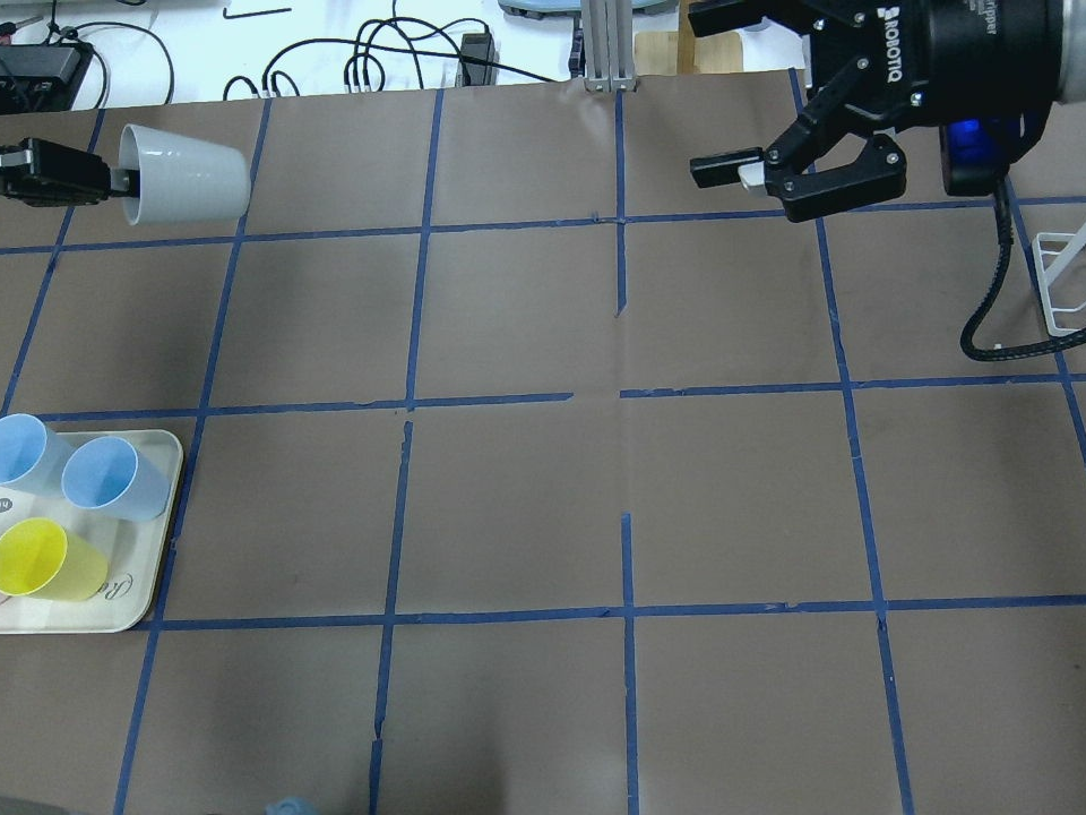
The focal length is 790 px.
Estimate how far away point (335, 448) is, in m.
0.875
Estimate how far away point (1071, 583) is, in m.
0.773
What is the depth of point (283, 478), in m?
0.864
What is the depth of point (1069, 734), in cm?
72.0
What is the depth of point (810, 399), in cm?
86.8
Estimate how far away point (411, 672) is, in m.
0.772
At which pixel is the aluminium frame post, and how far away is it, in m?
(608, 24), 0.969 m
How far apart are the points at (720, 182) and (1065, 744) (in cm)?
63.6
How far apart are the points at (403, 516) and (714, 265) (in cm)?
46.1
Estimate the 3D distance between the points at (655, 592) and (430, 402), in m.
0.331
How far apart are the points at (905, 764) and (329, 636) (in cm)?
56.2
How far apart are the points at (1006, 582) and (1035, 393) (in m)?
0.218
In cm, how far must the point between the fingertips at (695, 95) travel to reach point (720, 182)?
5.8
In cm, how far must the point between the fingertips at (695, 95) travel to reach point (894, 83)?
10.3
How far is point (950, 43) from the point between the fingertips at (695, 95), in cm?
12.9
